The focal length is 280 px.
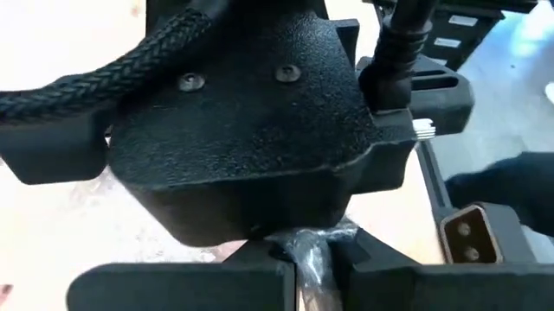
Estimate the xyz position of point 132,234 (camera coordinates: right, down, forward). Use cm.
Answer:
(-10.9, 5.7, 20.8)

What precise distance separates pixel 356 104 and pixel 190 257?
0.186 meters

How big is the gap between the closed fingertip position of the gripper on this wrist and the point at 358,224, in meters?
0.141

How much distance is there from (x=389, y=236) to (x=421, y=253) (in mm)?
28

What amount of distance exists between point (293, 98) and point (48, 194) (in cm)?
24.5

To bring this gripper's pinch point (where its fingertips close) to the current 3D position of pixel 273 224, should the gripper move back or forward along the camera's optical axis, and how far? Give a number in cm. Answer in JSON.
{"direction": "back", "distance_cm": 3.9}

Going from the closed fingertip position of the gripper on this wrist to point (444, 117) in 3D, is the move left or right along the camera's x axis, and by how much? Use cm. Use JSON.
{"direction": "right", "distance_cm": 5.4}

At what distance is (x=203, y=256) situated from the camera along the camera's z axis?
0.672 feet

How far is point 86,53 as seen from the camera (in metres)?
0.310

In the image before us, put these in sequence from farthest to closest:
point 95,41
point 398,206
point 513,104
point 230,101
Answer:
point 513,104 → point 95,41 → point 398,206 → point 230,101

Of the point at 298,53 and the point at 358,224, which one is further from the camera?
the point at 358,224

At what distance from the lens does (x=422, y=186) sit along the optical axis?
0.262 meters

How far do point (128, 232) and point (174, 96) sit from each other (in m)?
0.184

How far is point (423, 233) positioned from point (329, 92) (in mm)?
221

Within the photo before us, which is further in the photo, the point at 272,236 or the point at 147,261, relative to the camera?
the point at 147,261

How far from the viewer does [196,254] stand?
205 millimetres

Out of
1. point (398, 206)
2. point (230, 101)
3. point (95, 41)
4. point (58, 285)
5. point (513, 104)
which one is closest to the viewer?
point (230, 101)

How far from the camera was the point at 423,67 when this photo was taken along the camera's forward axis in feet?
0.419

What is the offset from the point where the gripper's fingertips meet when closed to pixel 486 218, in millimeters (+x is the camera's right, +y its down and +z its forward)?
(139, 24, 89)

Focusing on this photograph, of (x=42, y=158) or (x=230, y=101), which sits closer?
(x=230, y=101)

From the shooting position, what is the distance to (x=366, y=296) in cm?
5.0

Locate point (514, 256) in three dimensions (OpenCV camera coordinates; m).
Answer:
(0.153, 0.064, 0.181)

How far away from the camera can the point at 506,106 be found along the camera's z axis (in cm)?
133.7

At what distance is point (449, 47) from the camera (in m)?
0.509

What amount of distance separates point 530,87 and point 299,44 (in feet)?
6.298

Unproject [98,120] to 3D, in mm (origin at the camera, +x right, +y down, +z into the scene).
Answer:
(-67, -14, 102)

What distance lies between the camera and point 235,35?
7.1 cm
